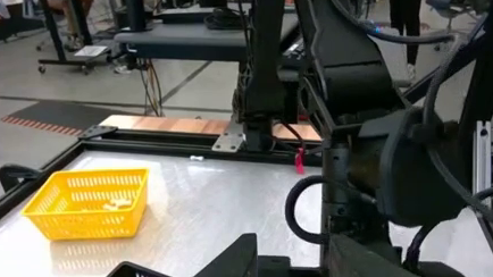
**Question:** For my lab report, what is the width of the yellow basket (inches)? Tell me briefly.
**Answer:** The yellow basket measures 6.2in across.

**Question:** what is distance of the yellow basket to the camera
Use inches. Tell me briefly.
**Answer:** From where the picture was taken, the yellow basket is about 19.3in away.

